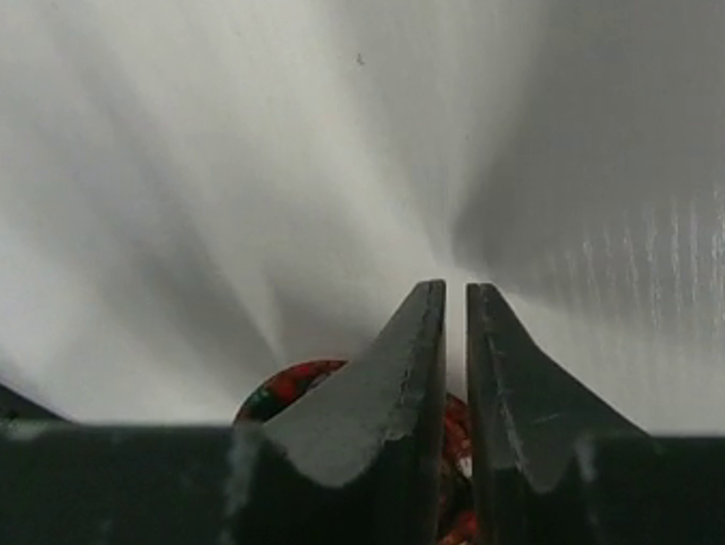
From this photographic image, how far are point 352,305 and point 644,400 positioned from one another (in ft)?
0.217

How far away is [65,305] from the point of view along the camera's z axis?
31.2 cm

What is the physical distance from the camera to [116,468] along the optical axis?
0.117 feet

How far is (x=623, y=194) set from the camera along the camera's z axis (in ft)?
0.371

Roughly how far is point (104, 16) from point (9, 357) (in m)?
0.318

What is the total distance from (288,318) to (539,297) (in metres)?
0.082

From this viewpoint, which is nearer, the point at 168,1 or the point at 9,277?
the point at 168,1

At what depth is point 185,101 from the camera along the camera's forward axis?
16.2 centimetres

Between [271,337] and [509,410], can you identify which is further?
[271,337]

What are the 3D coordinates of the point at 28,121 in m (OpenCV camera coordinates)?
(-0.081, -0.037, 0.211)

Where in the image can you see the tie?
(292, 383)

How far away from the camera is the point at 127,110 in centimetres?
17.8

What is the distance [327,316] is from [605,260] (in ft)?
0.277

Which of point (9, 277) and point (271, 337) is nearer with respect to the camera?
point (271, 337)

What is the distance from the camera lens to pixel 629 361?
141 mm

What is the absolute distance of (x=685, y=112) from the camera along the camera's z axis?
9.7cm

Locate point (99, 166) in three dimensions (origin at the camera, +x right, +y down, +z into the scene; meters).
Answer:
(-0.062, -0.026, 0.206)

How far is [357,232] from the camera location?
162 millimetres
